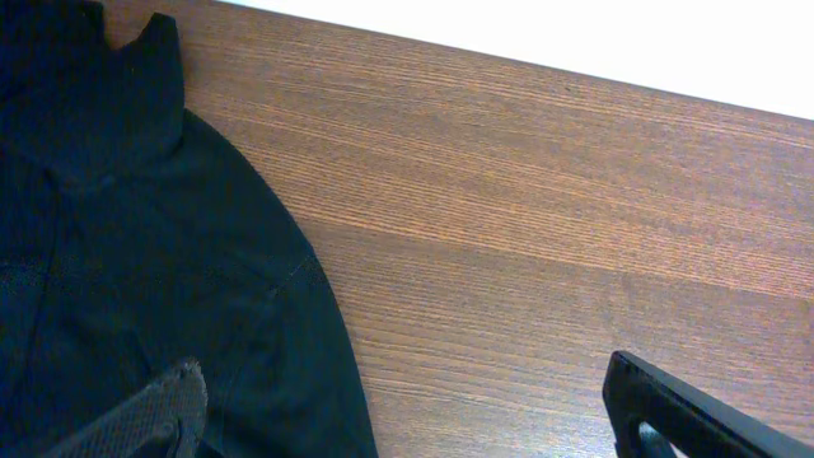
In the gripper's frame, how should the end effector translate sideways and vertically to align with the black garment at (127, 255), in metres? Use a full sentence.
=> It's 0.174 metres to the left and 0.054 metres down in the gripper's frame.
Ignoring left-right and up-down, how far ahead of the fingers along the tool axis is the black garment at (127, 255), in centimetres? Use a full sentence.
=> The approach depth from the fingertips to the black garment at (127, 255) is about 15.1 centimetres.
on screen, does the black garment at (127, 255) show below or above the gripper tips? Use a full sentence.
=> In the shot, the black garment at (127, 255) is above the gripper tips.
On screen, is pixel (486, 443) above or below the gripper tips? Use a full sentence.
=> In the picture, pixel (486, 443) is below the gripper tips.
